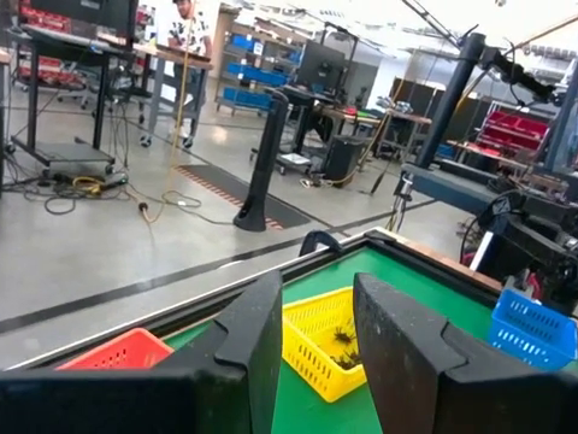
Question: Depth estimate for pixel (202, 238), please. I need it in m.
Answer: 2.591 m

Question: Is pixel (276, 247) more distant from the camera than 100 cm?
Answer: Yep

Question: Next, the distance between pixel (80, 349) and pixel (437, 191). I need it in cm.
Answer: 102.2 cm

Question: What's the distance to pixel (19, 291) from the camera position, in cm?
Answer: 165.4 cm

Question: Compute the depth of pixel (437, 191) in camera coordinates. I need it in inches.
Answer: 45.0 in

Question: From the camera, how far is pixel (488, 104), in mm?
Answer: 5807 mm

